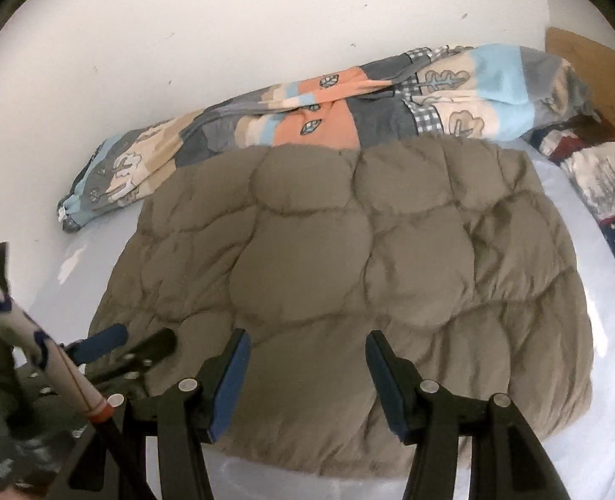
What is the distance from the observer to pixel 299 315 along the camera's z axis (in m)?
0.17

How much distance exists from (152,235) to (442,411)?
34.3cm

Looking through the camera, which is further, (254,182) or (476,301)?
(254,182)

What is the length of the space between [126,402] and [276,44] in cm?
102.0

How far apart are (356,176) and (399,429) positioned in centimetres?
21.5

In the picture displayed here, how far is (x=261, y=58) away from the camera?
75.2cm

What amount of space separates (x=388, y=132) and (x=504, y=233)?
33.7 centimetres

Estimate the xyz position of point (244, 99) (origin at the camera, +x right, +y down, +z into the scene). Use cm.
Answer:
(-16.2, -39.6, 58.6)

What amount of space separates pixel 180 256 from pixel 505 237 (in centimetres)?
30.1

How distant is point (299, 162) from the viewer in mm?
239

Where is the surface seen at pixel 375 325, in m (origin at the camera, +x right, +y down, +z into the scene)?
(0.045, 0.049, 0.161)

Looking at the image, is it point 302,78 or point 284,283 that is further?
point 302,78

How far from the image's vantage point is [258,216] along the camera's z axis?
218 mm

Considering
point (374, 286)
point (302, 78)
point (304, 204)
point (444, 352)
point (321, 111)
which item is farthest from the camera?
point (302, 78)

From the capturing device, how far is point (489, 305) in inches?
6.22

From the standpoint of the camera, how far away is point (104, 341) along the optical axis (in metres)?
0.16

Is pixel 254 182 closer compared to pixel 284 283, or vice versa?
pixel 284 283

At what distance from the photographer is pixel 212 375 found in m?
0.08

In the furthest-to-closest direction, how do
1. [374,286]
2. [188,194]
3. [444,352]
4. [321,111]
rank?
1. [321,111]
2. [188,194]
3. [374,286]
4. [444,352]

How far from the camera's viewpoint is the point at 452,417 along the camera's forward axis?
2.17 inches

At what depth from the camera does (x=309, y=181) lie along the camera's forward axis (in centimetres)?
23.0

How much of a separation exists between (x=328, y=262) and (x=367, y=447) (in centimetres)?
12.8

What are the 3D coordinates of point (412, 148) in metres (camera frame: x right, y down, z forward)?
(0.103, -0.102, 0.230)
